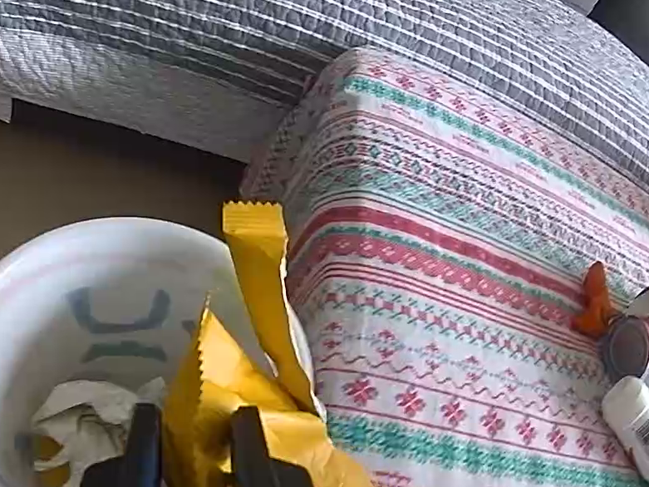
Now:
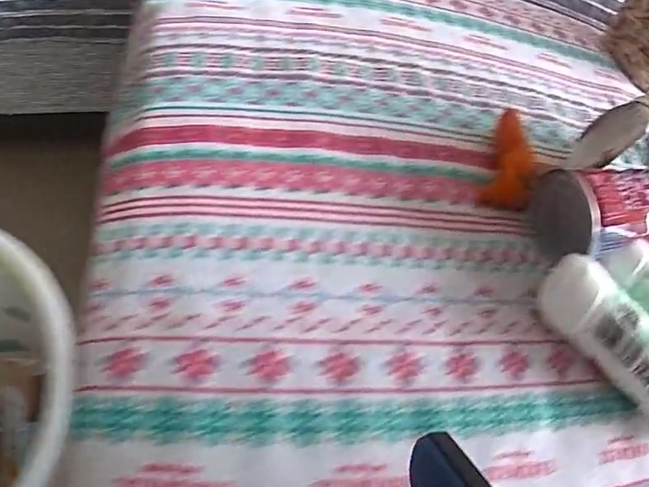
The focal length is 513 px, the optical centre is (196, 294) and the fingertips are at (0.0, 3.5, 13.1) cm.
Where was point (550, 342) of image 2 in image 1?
[605, 435]
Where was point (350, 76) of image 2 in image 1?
[497, 207]
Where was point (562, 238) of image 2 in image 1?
[623, 364]
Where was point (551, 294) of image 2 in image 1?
[610, 402]
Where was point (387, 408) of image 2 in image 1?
[517, 457]
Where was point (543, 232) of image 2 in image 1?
[610, 357]
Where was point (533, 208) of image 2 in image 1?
[605, 339]
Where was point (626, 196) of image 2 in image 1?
out of view
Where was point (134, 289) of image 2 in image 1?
[366, 336]
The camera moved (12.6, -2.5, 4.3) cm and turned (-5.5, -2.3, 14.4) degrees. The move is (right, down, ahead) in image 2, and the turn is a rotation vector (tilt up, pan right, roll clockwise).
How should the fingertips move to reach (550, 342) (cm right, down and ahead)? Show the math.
In image 1: (605, 435)
Lens distortion: too large to triangulate
Depth by eye ≈ 19.9 cm
Right of the camera ≈ 16.8 cm
Down from the camera ≈ 2.3 cm
Offset = (right, down, depth) - fingertips = (16.8, 2.3, 19.9) - (0.0, 3.5, 13.1) = (16.8, -1.2, 6.8) cm
Between the fingers? no
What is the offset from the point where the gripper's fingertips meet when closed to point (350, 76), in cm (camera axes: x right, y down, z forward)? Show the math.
In image 1: (497, 207)
Lens distortion: too large to triangulate
Depth by eye ≈ 28.2 cm
Right of the camera ≈ 9.4 cm
Down from the camera ≈ -13.2 cm
Offset = (right, down, depth) - fingertips = (9.4, -13.2, 28.2) - (0.0, 3.5, 13.1) = (9.4, -16.7, 15.1) cm
Between the fingers? no
